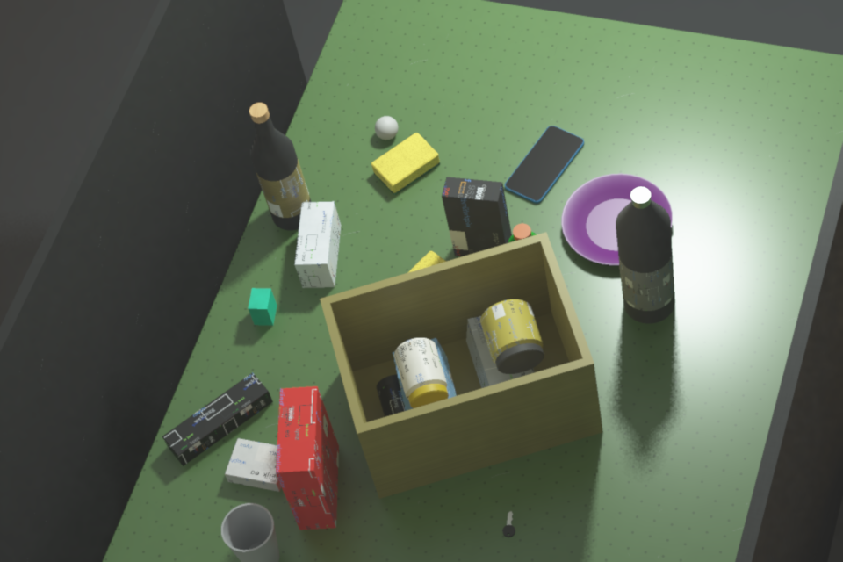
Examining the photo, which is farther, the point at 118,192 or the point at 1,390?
the point at 118,192

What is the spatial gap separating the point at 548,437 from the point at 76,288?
2.737ft

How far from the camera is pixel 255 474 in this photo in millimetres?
3290

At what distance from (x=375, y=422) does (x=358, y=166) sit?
2.292ft

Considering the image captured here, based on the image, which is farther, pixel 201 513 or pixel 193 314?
pixel 193 314

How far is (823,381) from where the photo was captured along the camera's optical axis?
306.7 centimetres

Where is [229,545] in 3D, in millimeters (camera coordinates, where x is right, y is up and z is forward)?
(-299, -412, 3133)

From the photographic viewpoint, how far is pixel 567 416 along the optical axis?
3.21 metres

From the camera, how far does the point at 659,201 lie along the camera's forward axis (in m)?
3.49

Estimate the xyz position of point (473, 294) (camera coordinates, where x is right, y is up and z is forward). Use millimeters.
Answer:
(86, -22, 3306)

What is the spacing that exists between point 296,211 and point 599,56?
2.102ft

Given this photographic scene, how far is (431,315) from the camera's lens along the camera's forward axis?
3325 millimetres

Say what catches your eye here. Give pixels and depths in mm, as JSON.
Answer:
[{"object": "cup", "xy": [251, 534], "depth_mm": 3229}]

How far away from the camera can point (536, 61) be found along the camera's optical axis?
371.9 cm

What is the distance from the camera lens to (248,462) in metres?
3.31

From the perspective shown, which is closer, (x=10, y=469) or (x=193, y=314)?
(x=10, y=469)

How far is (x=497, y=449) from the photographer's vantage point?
10.607ft

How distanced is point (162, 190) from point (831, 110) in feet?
3.96
